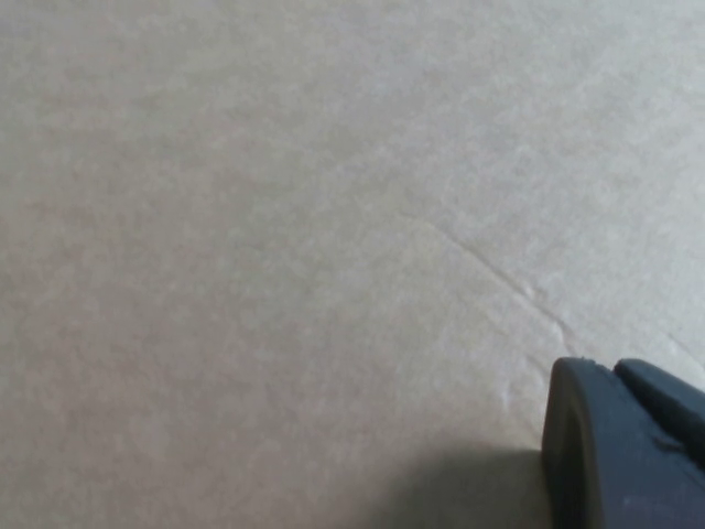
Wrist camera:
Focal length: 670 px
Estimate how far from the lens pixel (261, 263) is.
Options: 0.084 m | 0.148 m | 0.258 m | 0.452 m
0.148 m
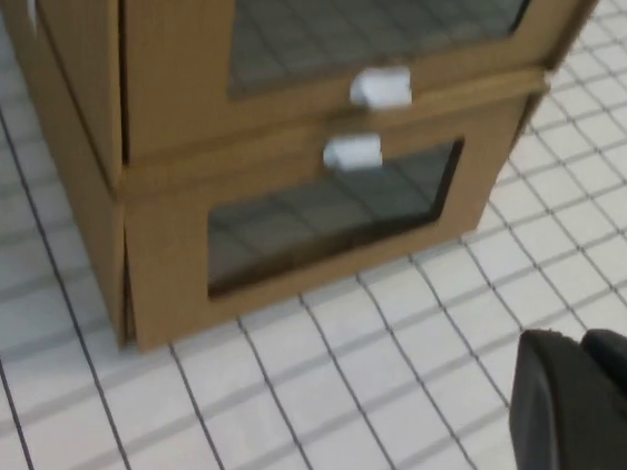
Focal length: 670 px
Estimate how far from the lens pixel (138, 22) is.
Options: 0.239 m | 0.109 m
0.239 m
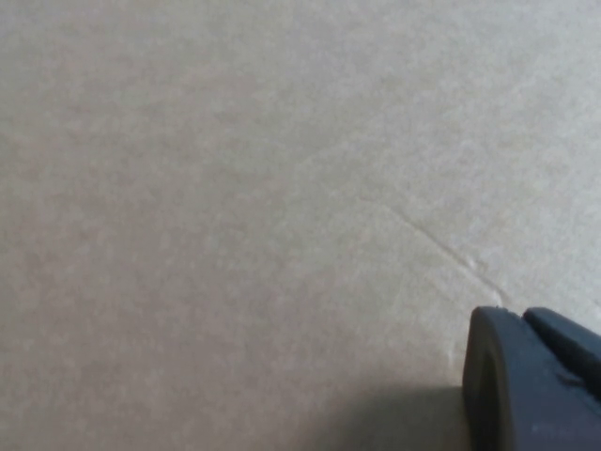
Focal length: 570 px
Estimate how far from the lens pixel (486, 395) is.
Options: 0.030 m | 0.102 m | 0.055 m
0.102 m
